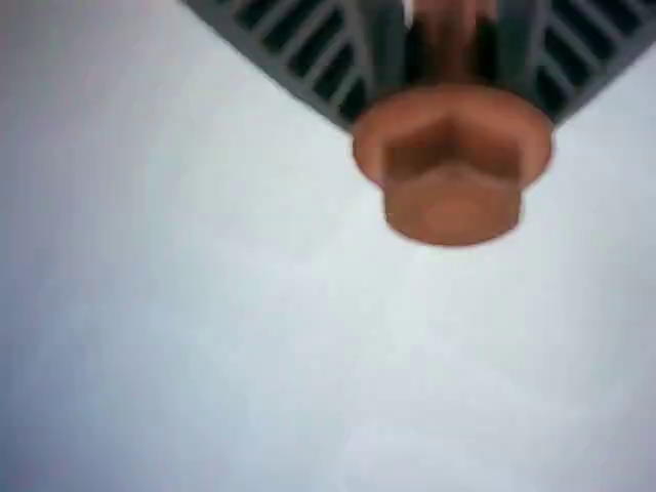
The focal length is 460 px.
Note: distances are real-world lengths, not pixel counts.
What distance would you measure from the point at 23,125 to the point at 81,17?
0.171ft

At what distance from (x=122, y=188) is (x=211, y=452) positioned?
141 millimetres

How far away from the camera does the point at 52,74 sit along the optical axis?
19.5 centimetres

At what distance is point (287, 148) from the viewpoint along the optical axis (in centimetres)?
20.9

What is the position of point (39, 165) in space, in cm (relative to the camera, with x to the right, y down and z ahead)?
(-12.6, -3.5, 20.4)

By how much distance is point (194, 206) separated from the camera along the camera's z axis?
0.697ft

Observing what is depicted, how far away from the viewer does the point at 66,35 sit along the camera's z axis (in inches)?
7.56

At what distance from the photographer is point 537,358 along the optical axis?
24.0 cm

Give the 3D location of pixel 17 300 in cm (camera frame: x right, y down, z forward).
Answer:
(-14.5, 2.6, 21.8)

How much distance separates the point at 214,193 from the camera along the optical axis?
211 mm

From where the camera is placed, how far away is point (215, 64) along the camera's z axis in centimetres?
19.9

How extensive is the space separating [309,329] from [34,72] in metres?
0.17

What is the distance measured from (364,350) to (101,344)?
128 millimetres

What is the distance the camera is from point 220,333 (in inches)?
8.96

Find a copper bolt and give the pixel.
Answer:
(450,169)
